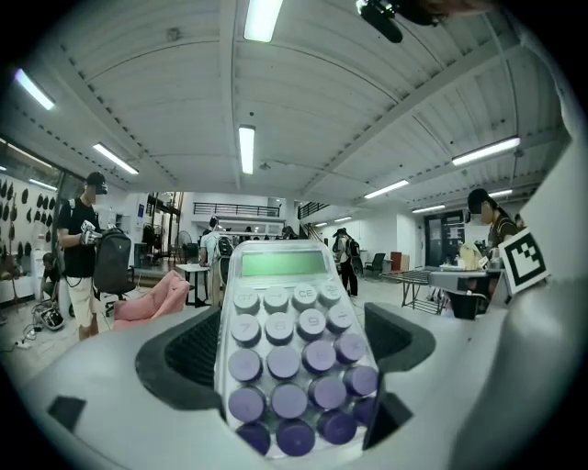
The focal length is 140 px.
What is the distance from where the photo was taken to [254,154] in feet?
8.02

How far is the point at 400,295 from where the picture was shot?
276.8 centimetres

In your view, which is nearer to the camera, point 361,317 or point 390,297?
point 361,317

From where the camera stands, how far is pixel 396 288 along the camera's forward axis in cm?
325.5

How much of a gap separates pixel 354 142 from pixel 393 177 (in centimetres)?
176.7

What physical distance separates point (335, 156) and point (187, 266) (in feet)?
11.14

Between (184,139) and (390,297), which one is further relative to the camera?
(390,297)

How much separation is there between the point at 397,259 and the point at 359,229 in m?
1.82

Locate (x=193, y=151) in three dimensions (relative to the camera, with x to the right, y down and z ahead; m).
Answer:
(-1.916, -1.678, 2.137)

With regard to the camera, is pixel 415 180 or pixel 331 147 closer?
pixel 331 147

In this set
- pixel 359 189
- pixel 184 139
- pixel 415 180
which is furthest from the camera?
pixel 359 189

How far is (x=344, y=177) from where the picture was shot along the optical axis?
3.01 m

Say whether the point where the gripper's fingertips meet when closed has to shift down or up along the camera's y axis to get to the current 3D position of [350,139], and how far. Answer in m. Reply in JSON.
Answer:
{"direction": "up", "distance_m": 1.659}

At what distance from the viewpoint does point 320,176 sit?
10.211ft

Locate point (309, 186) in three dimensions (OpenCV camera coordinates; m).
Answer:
(0.504, -1.418, 3.747)

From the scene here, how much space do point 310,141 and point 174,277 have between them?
265.9cm

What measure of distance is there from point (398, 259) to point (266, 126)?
5.17 metres

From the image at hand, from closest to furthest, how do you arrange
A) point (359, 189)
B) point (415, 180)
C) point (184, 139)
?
1. point (184, 139)
2. point (415, 180)
3. point (359, 189)

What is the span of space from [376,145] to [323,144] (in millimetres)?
916

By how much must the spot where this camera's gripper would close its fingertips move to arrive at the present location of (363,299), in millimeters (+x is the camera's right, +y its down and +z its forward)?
(1610, 1353, 2647)

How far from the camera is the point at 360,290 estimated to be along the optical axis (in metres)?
3.35

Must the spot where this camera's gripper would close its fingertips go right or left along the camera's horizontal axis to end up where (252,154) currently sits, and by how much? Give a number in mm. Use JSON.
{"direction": "left", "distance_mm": 601}

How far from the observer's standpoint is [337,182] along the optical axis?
11.411ft

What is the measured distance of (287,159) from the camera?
8.568 ft

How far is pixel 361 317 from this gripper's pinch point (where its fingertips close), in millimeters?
2595

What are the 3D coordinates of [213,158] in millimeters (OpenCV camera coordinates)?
(-1614, -1648, 2448)

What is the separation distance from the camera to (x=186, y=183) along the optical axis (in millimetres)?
3361
